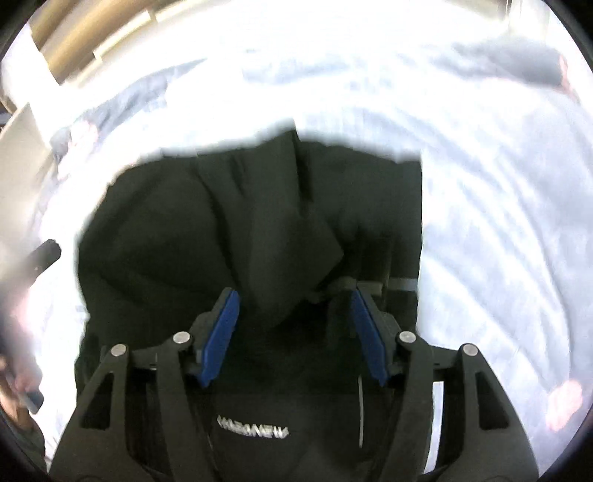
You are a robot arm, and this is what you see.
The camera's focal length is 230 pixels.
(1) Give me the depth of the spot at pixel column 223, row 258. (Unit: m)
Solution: 0.202 meters
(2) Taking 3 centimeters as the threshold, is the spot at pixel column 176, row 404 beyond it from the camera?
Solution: yes
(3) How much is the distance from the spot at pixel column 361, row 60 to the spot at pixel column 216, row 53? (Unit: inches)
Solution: 13.5 inches
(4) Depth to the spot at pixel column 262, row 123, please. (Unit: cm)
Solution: 31.1 centimeters
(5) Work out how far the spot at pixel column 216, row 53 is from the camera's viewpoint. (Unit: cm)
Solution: 39.1 centimeters
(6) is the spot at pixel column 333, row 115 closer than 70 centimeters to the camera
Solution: yes
